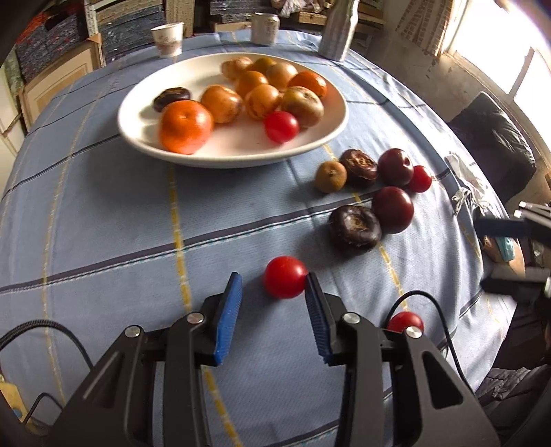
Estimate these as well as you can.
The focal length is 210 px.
Work out how much farther the blue checked tablecloth at [103, 224] lies from the camera than the small red tomato at [285, 276] does.
~23 mm.
Quick one: depth of the white plate at [144, 134]?
~169 mm.
Which is more close to camera, the point at [114, 175] or the point at [395, 93]?
The point at [114, 175].
Estimate the distance that separates the blue checked tablecloth at [103, 224] and the small red tomato at [285, 276].
~160 mm.
closer to camera: the point at [260, 328] or the point at [451, 250]?
The point at [260, 328].
